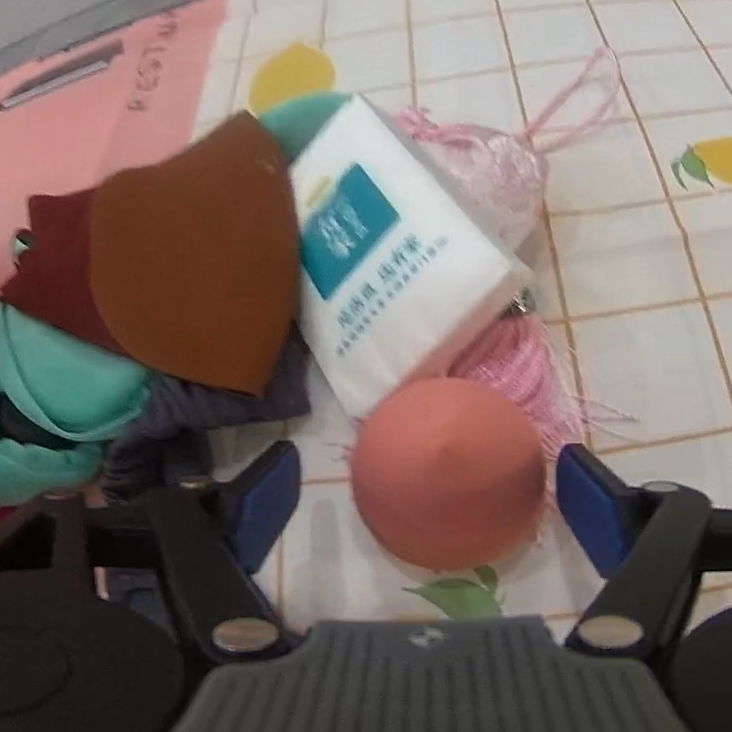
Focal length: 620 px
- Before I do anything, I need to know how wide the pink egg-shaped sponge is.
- Close to 4.6 centimeters.
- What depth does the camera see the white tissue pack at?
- Looks like 18.5 centimeters.
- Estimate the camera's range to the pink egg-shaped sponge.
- Roughly 13.7 centimeters.
